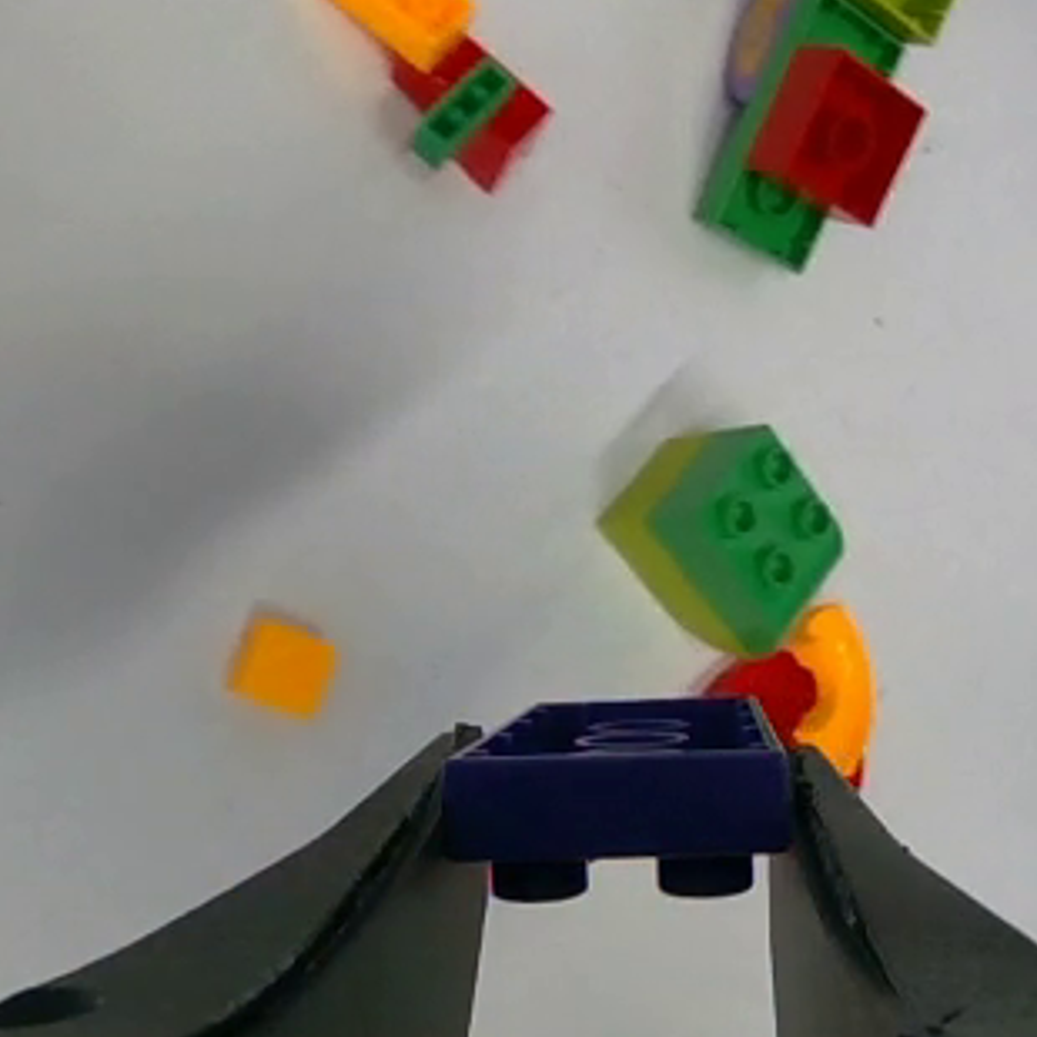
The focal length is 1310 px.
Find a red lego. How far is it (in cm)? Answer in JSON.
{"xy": [841, 128], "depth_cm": 31.8}
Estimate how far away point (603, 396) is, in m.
0.319
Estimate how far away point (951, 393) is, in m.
0.398
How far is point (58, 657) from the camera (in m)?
0.243
